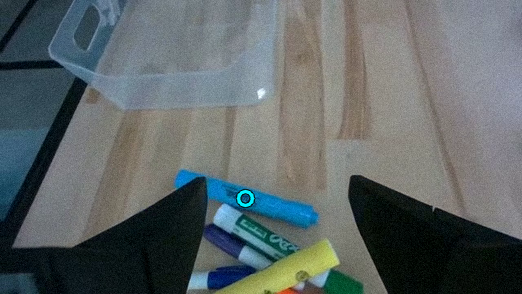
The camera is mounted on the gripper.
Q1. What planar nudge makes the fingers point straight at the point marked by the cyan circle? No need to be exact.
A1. 2 centimeters left; 6 centimeters down

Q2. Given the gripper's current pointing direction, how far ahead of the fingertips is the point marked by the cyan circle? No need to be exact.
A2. about 9 centimeters

